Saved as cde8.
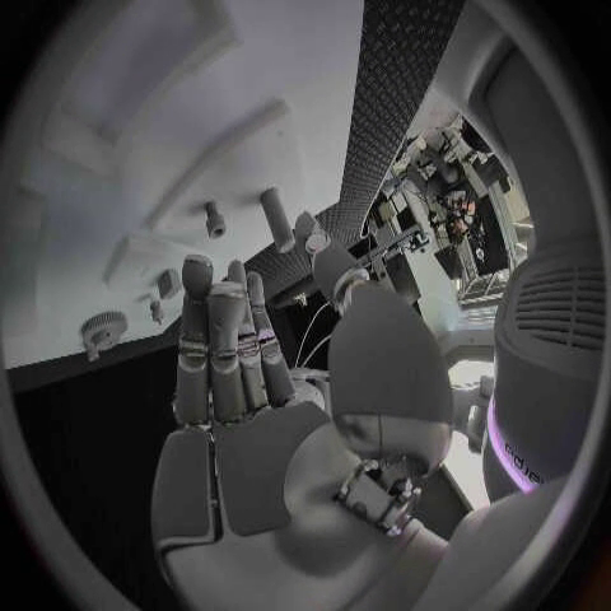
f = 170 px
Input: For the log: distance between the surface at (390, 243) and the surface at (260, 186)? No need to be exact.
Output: 49 inches
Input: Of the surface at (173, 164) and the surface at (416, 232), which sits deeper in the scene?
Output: the surface at (416, 232)
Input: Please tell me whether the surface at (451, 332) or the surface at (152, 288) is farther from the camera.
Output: the surface at (451, 332)
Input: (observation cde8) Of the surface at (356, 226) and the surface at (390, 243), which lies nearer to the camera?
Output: the surface at (356, 226)
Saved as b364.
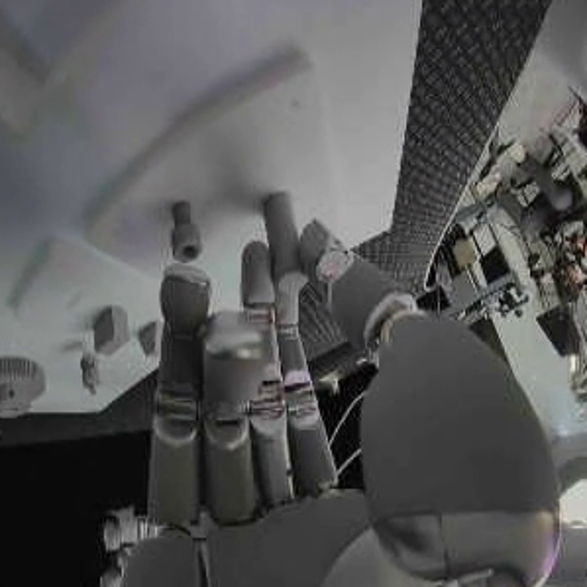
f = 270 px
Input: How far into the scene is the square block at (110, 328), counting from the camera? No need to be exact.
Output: 5 inches
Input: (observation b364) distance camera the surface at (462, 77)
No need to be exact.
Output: 5 inches
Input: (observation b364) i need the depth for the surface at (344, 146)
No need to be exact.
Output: 5 inches
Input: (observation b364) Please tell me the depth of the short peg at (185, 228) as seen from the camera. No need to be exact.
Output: 4 inches
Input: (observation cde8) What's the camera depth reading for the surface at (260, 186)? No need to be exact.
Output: 5 inches
